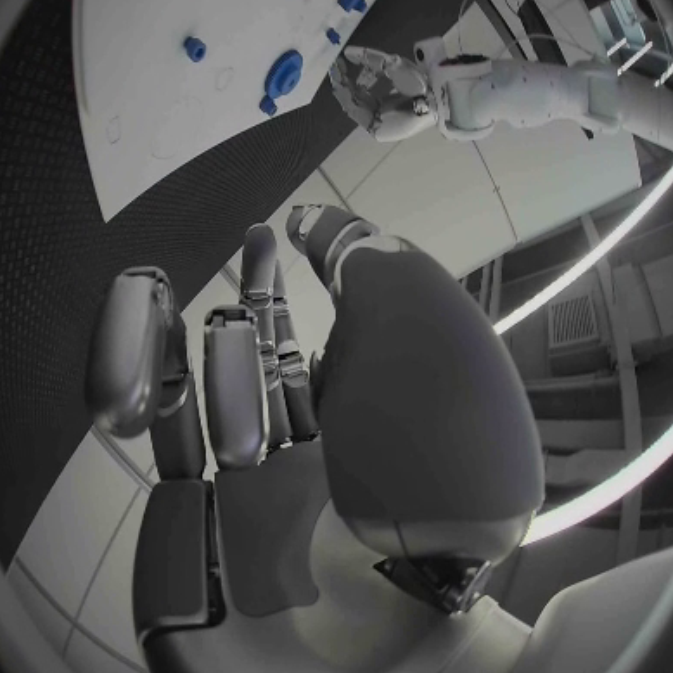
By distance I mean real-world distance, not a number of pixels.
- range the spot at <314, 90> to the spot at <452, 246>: 1467 mm.
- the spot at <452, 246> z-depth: 1499 mm.
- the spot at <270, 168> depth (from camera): 512 mm.
